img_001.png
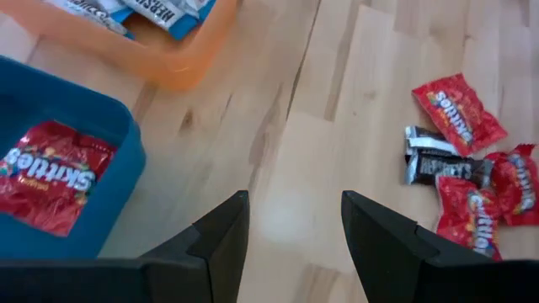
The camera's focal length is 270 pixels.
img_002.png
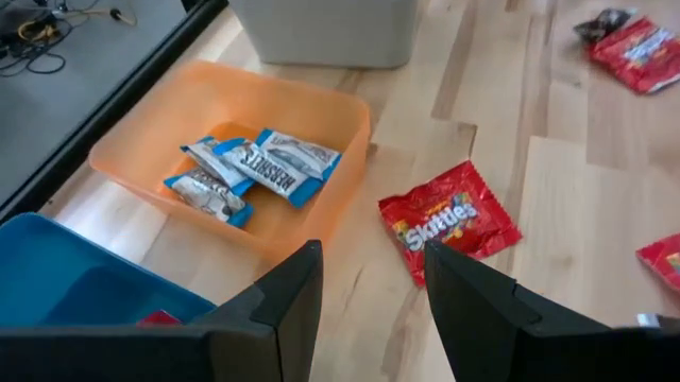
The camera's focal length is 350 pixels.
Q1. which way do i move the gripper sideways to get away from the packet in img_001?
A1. left

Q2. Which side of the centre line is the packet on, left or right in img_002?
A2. right

